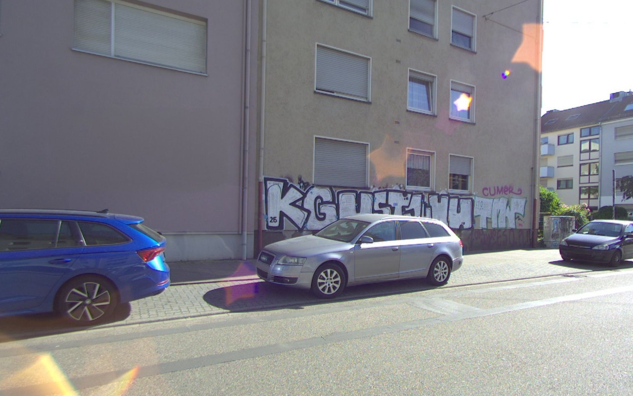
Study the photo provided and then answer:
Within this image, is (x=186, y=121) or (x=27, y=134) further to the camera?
(x=186, y=121)

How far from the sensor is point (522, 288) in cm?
769

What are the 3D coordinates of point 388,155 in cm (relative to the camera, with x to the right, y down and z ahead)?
(252, -139, 1306)

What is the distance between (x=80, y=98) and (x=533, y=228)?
17.7 meters

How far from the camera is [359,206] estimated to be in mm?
12481

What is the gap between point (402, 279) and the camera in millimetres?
8337

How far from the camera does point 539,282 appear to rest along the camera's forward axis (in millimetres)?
8319

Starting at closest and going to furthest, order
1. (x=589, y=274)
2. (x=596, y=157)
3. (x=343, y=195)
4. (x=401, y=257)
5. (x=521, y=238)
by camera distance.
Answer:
(x=401, y=257)
(x=589, y=274)
(x=343, y=195)
(x=521, y=238)
(x=596, y=157)

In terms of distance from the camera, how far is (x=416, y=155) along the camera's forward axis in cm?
1396

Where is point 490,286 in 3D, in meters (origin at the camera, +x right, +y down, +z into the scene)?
(3.68, 1.79, 7.78)

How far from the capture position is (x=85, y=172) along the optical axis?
9135 mm

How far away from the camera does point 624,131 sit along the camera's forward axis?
41260 millimetres

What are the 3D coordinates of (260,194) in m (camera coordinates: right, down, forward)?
(-1.59, -0.09, 10.87)

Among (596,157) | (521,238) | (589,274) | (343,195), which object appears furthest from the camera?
(596,157)

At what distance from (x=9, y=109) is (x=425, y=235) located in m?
9.24

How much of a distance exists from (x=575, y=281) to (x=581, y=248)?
414 centimetres

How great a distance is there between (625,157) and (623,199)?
14.9 feet

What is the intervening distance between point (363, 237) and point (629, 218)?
39.3 meters

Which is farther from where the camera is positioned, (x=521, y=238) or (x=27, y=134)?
(x=521, y=238)

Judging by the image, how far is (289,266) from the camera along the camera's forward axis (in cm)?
661

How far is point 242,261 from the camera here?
32.7 feet

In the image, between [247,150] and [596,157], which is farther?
[596,157]

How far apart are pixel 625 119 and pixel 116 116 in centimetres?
5090
